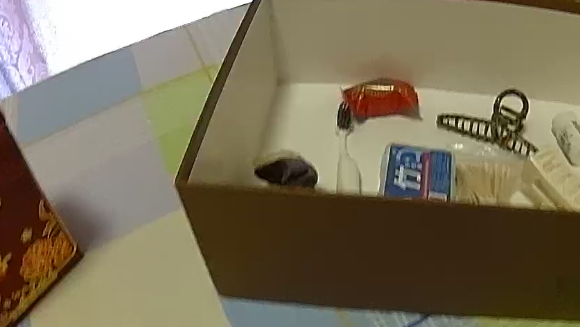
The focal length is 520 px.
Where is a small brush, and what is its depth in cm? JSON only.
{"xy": [348, 176], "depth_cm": 40.8}
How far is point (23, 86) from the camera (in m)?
1.226
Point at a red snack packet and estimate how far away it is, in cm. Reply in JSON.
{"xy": [382, 95], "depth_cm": 44.1}
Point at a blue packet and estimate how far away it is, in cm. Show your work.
Location: (421, 173)
Opposite edges: (382, 169), (453, 174)
Size in the image = sqrt((453 - 382)^2 + (174 - 169)^2) = 71 px
Physical size: about 5.4 cm
Depth = focal length * physical size / size in the image = 520 * 5.4 / 71 = 39.5 cm
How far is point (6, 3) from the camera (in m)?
1.074
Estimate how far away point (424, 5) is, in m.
0.404
